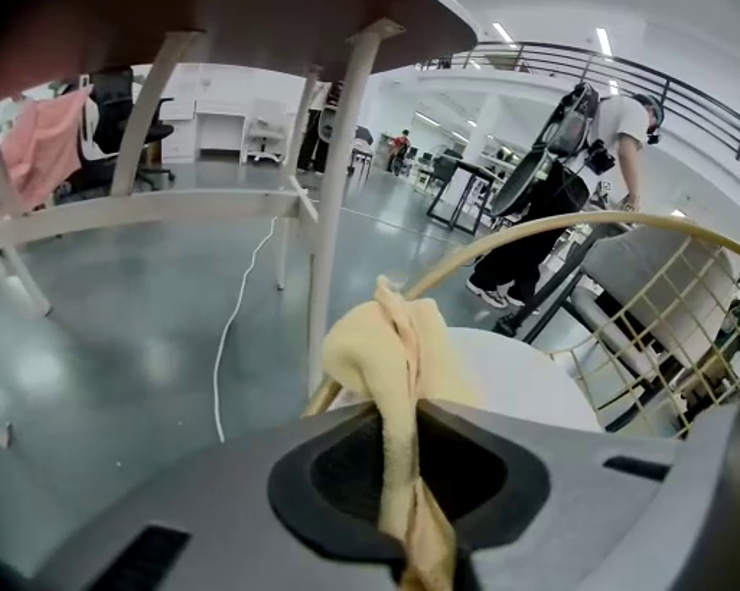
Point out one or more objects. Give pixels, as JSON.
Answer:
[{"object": "seat", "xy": [520, 379]}, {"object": "bunched yellow cloth", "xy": [382, 350]}]

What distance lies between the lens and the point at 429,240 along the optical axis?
5.976 ft

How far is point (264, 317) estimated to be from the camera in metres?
0.711

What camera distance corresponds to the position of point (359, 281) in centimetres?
103.1

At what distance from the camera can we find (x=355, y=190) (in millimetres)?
2471

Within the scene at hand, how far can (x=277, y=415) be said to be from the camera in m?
0.482

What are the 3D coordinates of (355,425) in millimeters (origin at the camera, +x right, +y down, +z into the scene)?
(-7, 57, 86)

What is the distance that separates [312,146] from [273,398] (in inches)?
118.55

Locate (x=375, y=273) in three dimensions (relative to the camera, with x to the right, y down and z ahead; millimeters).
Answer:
(29, -118, 1134)

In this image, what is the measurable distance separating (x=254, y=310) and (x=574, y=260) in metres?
1.154

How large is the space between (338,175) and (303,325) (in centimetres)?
56.5

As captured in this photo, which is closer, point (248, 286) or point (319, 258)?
point (319, 258)

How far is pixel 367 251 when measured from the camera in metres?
1.300

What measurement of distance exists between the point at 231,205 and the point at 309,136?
9.165 feet

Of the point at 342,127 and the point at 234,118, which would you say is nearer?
the point at 342,127

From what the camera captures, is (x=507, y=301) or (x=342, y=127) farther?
(x=507, y=301)

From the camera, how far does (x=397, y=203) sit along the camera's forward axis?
256.5 cm

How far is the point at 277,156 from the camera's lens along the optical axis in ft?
8.653
